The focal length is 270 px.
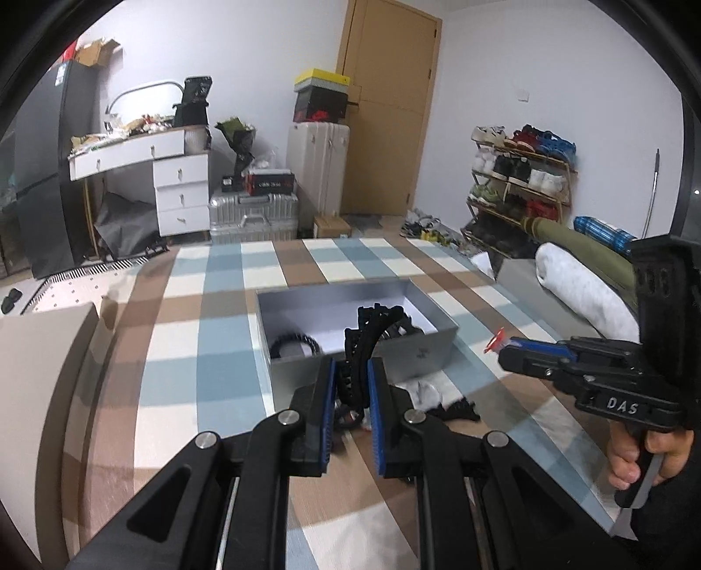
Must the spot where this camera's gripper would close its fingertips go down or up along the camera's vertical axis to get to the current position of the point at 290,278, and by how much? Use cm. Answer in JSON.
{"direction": "up", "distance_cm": 6.7}

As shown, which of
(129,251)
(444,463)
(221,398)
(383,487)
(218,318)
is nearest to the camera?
(444,463)

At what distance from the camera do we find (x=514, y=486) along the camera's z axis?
1.81 inches

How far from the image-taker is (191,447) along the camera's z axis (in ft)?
0.197

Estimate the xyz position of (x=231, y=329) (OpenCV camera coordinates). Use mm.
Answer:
(-140, 35, 294)

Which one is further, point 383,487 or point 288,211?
point 288,211

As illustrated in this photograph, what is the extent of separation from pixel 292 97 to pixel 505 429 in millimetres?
2089

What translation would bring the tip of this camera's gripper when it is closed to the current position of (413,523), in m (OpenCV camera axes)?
(0.046, 0.128, 0.011)

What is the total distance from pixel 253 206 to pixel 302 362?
1.256 meters

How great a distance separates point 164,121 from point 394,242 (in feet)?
5.170

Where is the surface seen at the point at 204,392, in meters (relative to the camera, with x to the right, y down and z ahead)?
(-0.136, 0.086, 0.215)

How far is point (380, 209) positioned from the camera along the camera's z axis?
2356 millimetres

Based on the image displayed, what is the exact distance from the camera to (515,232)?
56.52 inches

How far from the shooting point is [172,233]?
1333 mm

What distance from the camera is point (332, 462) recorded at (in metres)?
0.182

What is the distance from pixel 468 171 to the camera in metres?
1.782

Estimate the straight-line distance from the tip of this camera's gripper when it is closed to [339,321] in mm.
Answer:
179

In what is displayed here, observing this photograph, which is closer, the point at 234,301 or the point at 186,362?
the point at 186,362

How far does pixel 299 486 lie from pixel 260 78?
82.86 inches

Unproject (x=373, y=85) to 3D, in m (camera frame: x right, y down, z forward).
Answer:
(0.185, -1.725, 1.662)

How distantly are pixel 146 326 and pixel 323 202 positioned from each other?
1465mm

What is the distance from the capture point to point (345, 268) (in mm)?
460

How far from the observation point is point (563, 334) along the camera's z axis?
0.370m

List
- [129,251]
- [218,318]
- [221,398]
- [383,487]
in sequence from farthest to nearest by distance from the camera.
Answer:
[129,251] > [218,318] > [221,398] > [383,487]

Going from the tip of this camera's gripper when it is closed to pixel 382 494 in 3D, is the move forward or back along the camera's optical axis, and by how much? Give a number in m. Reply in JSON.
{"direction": "forward", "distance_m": 0.032}

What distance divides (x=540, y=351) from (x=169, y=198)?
1.703 metres

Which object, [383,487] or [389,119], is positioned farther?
[389,119]
